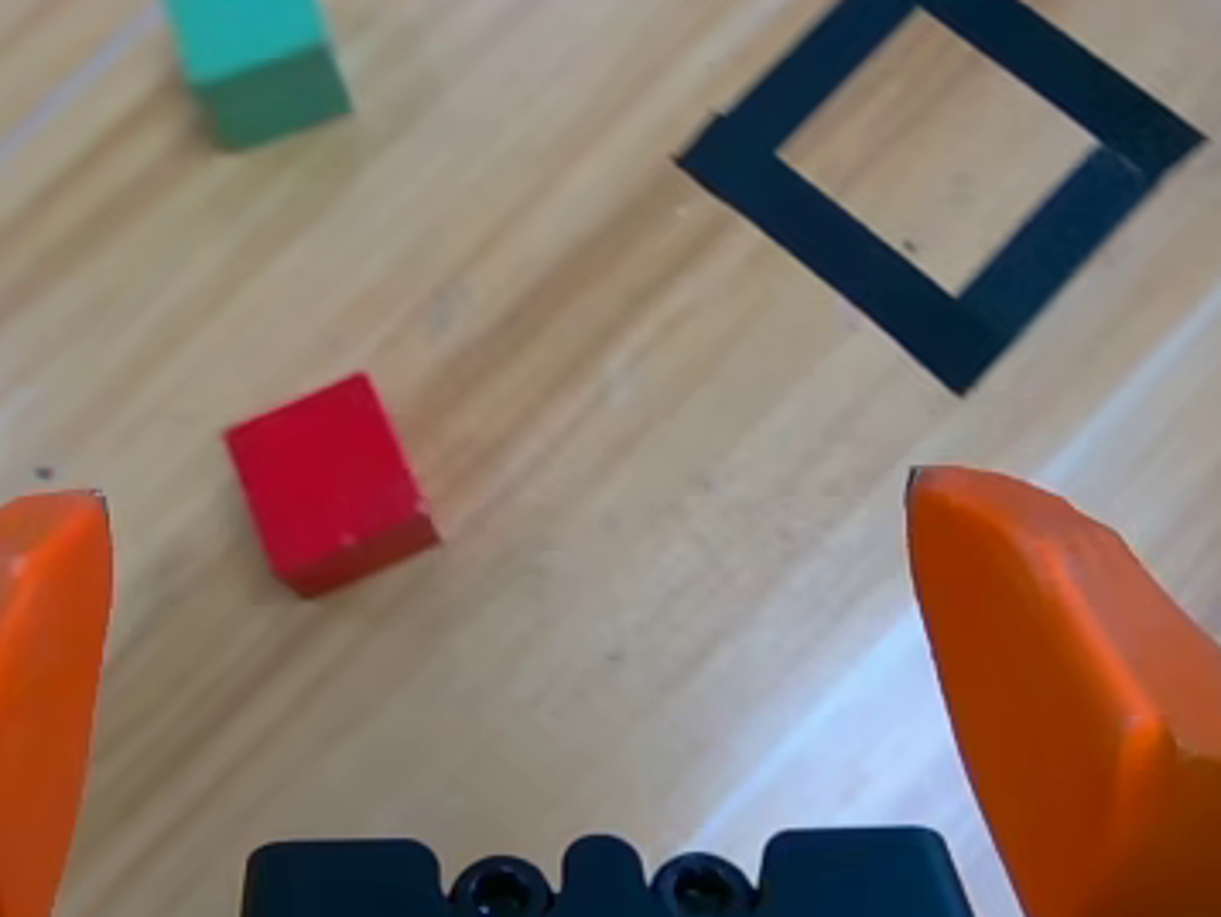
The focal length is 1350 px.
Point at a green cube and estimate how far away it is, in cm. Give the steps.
Position in the image: (244, 11)
Edges: (181, 64), (321, 20)
Span in the image = sqrt((321 - 181)**2 + (64 - 20)**2) = 147 px
Actual span ~ 4.0 cm
Depth = focal length * actual span / span in the image = 1350 * 4.0 / 147 = 36.7 cm
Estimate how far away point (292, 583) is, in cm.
33.9
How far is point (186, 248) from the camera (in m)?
0.396
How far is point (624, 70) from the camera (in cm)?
39.2
